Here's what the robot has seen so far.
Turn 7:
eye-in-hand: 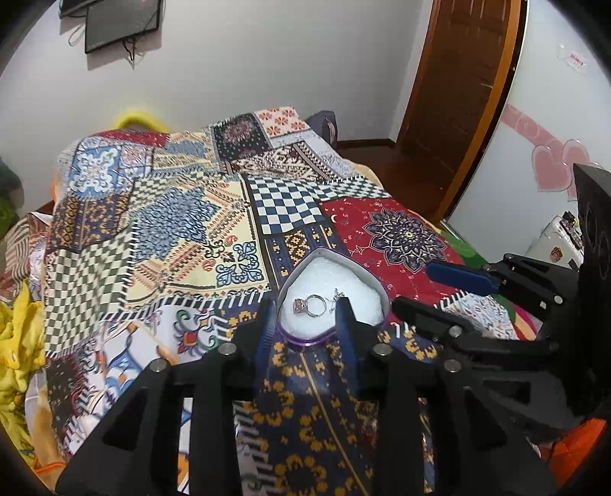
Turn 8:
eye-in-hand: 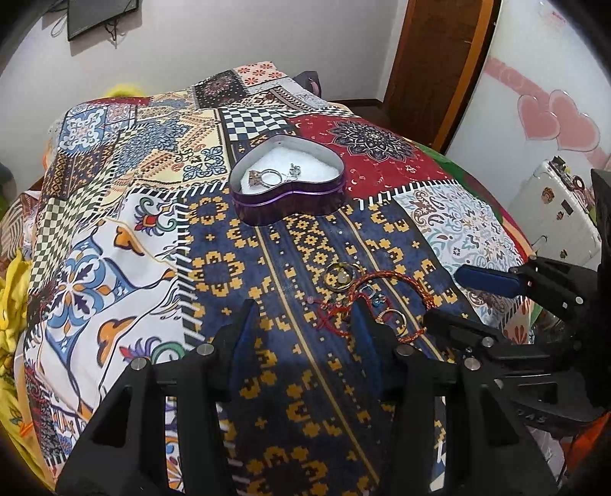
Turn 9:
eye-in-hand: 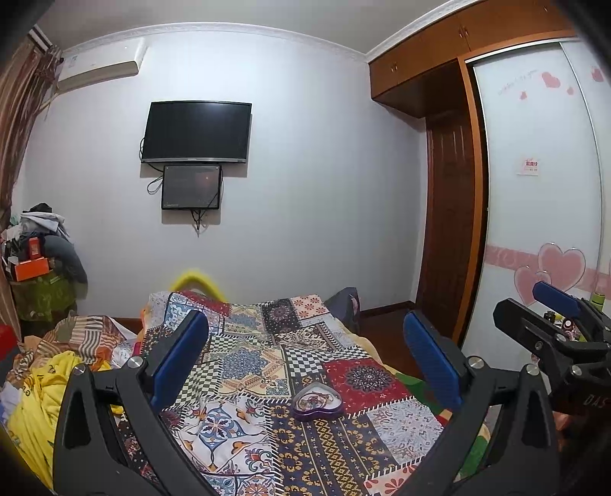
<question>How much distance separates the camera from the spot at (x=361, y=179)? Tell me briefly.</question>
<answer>Around 185.5 centimetres.</answer>
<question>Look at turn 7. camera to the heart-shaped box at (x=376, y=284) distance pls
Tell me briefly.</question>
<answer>Approximately 20.6 centimetres.</answer>
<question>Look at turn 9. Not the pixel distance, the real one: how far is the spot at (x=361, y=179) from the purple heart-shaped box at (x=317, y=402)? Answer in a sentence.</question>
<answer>I'd say 175.2 centimetres.</answer>
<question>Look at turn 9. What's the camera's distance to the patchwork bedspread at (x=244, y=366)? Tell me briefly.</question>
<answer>50.9 centimetres from the camera.</answer>
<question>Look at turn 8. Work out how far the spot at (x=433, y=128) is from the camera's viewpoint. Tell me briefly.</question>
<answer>Roughly 142.7 centimetres.</answer>
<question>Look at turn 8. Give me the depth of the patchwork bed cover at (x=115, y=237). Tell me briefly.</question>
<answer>Around 14.5 centimetres.</answer>
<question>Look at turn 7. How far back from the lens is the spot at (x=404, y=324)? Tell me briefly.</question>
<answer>Looks like 20.6 centimetres.</answer>
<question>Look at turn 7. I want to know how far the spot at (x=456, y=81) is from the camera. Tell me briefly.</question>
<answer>109.3 centimetres, roughly.</answer>
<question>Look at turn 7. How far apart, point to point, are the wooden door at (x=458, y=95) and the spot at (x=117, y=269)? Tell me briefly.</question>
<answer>approx 193.0 centimetres</answer>
